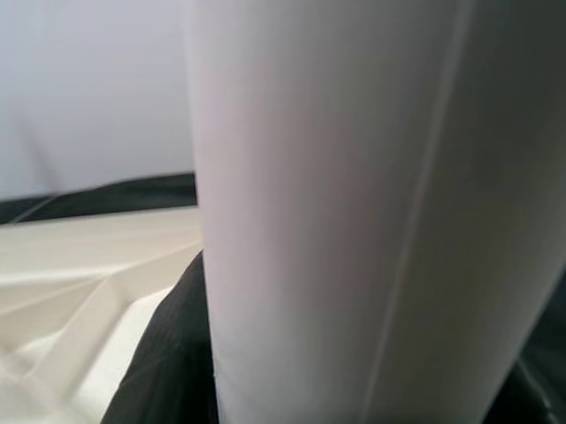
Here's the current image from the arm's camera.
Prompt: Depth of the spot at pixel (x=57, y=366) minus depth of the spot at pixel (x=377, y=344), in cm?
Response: 20.5 centimeters

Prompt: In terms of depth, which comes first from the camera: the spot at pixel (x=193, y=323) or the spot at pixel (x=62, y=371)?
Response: the spot at pixel (x=193, y=323)

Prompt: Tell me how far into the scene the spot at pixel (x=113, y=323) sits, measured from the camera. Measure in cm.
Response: 30.3 centimeters

